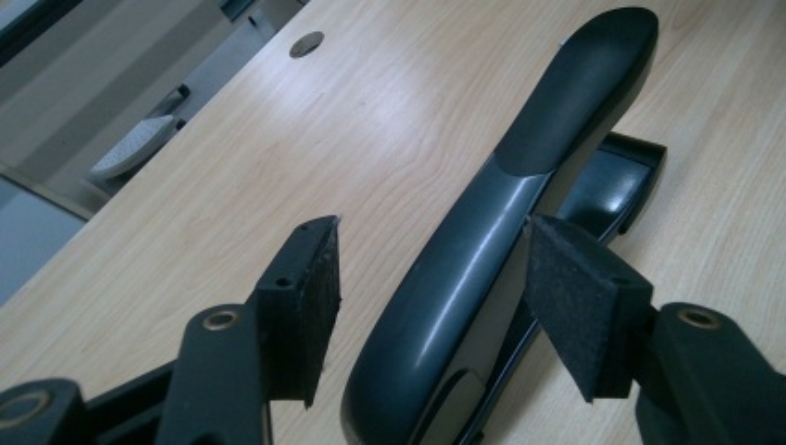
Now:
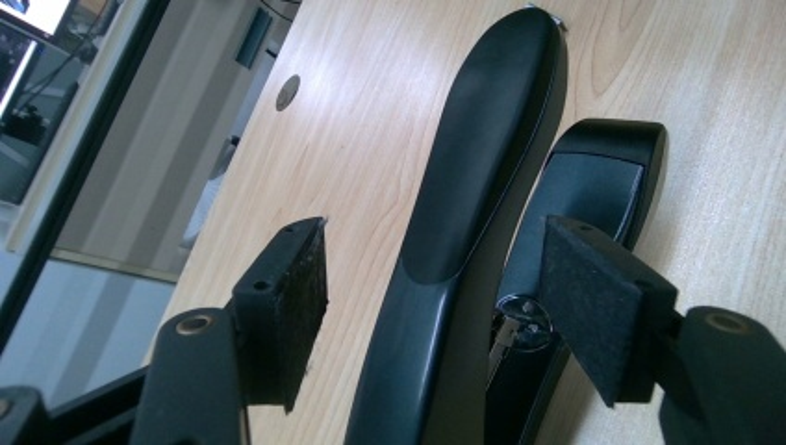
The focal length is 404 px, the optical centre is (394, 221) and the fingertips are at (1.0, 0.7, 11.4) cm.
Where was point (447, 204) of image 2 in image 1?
[550, 119]
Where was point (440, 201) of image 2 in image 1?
[544, 115]
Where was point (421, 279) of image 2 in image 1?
[515, 171]
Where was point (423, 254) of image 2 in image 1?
[518, 154]
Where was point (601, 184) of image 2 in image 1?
[615, 176]
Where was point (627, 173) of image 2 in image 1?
[636, 172]
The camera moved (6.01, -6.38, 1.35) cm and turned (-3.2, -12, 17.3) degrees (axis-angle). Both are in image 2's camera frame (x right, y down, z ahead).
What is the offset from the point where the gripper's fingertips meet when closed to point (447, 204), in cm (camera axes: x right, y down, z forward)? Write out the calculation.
In image 1: (550, 119)
Lens distortion: small
With the camera's turn undone = (550, 119) rotated by (3.2, 12, -17.3) degrees = (613, 22)
Shift in y = 22 − 204 = -182 px
Pixels from centre = 22 − 221 = -199 px
Depth = (focal length × move down − pixels from centre × move ahead) / shift = (404 × (-6.38) − (-199) × 1.35) / (-182) = (-2577.52 − (-268.65)) / (-182) = -2308.87 / (-182) = 12.7 cm
Right of the camera = (x − centre x) × depth / focal length = (447 − 394) × 12.7 / 404 = 1.7 cm
Down from the camera = (y − centre y) × depth / focal length = (204 − 221) × 12.7 / 404 = -0.5 cm
From the fingertips = (right, down, depth) − fingertips = (1.7, -0.5, 12.7) − (1.0, 0.7, 11.4) = (0.7, -1.2, 1.3) cm
Between the fingers? no
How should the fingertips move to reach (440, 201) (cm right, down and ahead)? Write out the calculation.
In image 1: (544, 115)
Lens distortion: small
With the camera's turn undone = (544, 115) rotated by (3.2, 12, -17.3) degrees = (604, 20)
Shift in y = 20 − 201 = -181 px
Pixels from centre = 20 − 221 = -201 px
Depth = (focal length × move down − pixels from centre × move ahead) / shift = (404 × (-6.38) − (-201) × 1.35) / (-181) = (-2577.52 − (-271.35)) / (-181) = -2306.17 / (-181) = 12.7 cm
Right of the camera = (x − centre x) × depth / focal length = (440 − 394) × 12.7 / 404 = 1.4 cm
Down from the camera = (y − centre y) × depth / focal length = (201 − 221) × 12.7 / 404 = -0.6 cm
From the fingertips = (right, down, depth) − fingertips = (1.4, -0.6, 12.7) − (1.0, 0.7, 11.4) = (0.4, -1.3, 1.3) cm
Between the fingers? no
